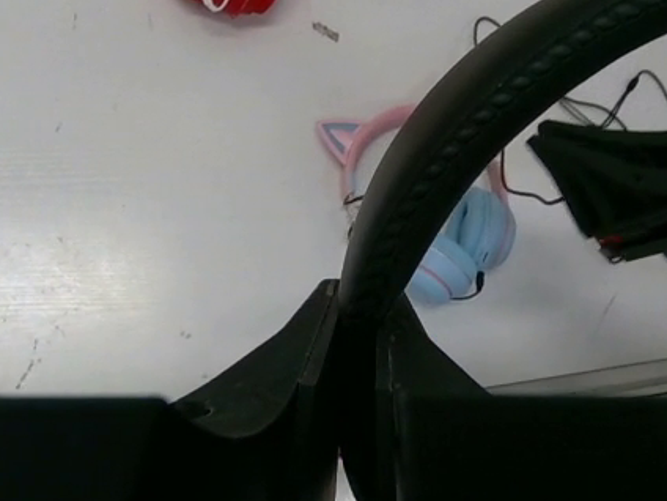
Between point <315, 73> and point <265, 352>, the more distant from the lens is point <315, 73>.
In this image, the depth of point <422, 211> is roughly 10.6 cm.
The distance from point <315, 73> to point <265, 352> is 57.2 cm.
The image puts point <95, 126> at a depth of 56.4 cm.
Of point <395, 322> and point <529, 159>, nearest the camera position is point <395, 322>.
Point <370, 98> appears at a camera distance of 65.0 cm.
